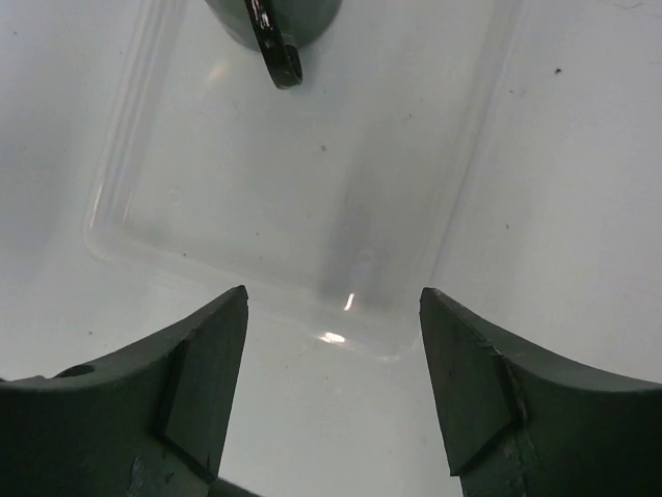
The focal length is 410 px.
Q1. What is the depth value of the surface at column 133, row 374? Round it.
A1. Approx. 7 centimetres

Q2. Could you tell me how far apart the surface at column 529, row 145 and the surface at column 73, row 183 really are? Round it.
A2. Approx. 32 centimetres

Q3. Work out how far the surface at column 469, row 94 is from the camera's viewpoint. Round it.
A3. Approx. 26 centimetres

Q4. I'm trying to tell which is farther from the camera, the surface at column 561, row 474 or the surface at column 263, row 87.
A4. The surface at column 263, row 87

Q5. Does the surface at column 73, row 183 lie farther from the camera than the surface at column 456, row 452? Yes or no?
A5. Yes

